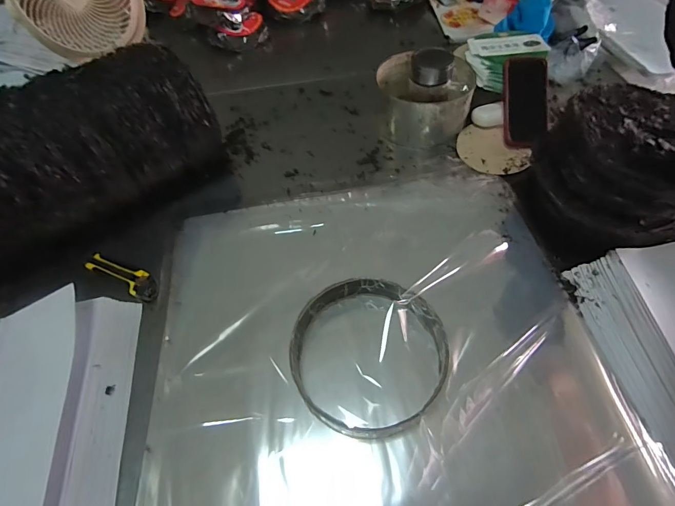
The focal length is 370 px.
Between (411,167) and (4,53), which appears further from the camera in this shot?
(4,53)

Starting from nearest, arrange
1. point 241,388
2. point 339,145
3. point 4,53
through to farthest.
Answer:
point 241,388 → point 339,145 → point 4,53

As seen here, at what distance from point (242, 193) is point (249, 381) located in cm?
35.8

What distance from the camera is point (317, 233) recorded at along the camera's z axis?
23.31 inches

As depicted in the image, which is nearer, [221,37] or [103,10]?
[103,10]

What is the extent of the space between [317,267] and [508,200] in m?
0.334

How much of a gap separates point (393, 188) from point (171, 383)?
0.461 m

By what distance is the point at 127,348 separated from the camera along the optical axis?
0.518m

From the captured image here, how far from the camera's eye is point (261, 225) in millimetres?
611

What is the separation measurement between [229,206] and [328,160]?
0.211 m

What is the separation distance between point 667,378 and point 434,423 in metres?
0.274

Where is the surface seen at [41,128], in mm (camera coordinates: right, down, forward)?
(-409, -172, 507)

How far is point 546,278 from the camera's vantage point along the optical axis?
1.720ft

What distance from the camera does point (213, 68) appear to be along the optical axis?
1.047 m

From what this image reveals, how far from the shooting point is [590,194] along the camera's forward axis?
1.543 feet

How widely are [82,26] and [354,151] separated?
63.5 cm

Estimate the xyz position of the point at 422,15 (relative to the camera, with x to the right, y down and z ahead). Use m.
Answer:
(0.253, -0.705, 1.087)

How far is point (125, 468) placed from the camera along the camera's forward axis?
1.417ft

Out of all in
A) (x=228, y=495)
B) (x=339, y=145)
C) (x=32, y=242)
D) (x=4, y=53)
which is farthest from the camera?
(x=4, y=53)

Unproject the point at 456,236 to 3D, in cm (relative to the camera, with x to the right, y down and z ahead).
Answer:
(18.5, -2.5, 57.4)

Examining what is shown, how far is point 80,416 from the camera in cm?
45.5

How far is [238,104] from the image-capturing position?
2.774 feet

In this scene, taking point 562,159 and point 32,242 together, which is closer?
point 562,159
